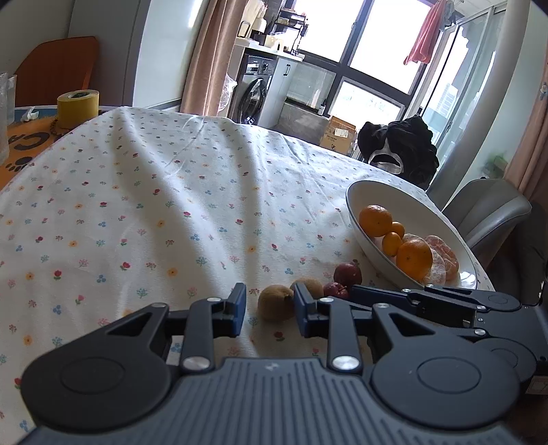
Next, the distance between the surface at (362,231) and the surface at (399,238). about 7.1 cm
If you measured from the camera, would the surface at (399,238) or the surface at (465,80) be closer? the surface at (399,238)
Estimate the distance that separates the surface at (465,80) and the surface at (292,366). about 178.5 cm
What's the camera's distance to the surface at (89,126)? about 28.6 cm
